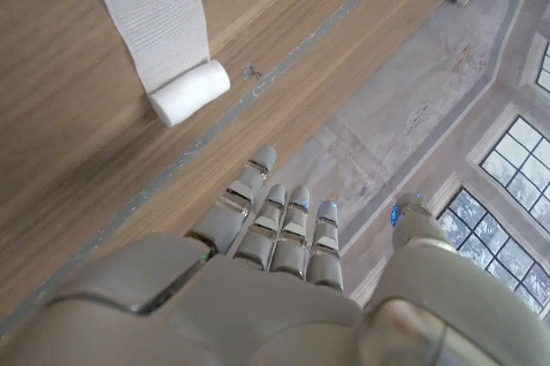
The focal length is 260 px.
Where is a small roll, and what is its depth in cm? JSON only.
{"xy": [200, 85], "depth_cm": 18.2}
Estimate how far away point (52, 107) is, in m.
0.14
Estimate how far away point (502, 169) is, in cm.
55.4
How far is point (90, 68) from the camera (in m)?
0.14
